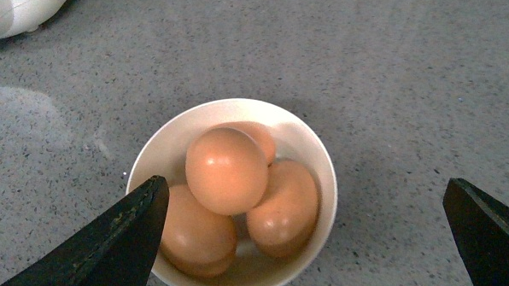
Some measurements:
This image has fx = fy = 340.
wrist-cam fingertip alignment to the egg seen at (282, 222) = 0.004 metres to the left / 0.072 metres down
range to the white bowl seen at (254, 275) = 0.184 metres
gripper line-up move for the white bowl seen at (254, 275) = 0.018 metres to the left / 0.100 metres down
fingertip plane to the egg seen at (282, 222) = 0.051 metres
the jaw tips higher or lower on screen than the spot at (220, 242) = higher
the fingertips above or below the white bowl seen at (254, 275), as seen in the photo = above
